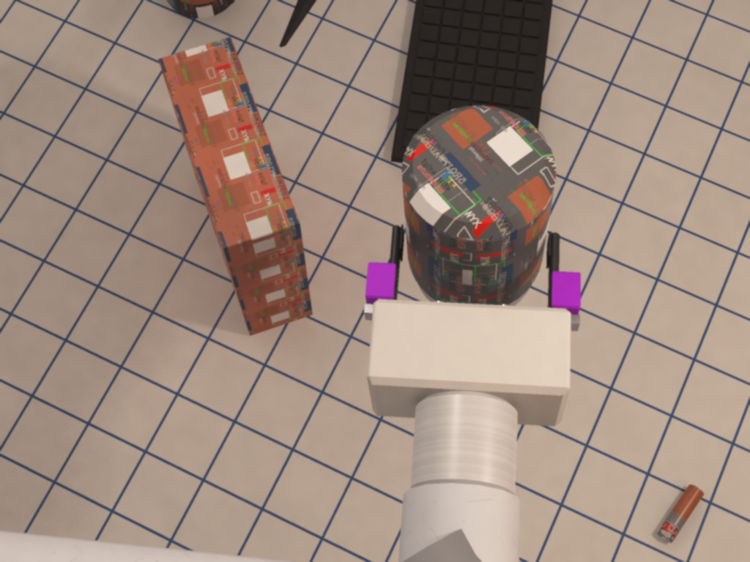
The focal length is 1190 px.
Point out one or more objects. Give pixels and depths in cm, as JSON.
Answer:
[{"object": "box", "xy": [240, 184], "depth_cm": 86.7}]

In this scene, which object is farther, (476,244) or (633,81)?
(633,81)

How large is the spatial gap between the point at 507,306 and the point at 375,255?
1.490ft

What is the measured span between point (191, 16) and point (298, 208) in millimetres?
224

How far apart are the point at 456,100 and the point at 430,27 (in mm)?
82

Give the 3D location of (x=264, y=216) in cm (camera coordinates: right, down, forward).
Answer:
(-7.9, -4.7, 85.8)

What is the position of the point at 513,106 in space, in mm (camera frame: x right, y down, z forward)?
(128, -161, 1103)

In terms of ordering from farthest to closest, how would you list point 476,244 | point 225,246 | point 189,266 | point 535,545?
point 189,266
point 535,545
point 225,246
point 476,244

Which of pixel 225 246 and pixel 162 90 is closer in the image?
pixel 225 246

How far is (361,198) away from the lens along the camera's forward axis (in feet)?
3.564

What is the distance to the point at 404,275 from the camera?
1061 millimetres

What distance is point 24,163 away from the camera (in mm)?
1097

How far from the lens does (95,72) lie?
3.709ft

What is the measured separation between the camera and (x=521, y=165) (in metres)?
0.615

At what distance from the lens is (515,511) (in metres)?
0.588

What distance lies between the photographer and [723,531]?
984 millimetres

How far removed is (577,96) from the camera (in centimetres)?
112.4

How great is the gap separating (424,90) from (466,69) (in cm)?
4.5
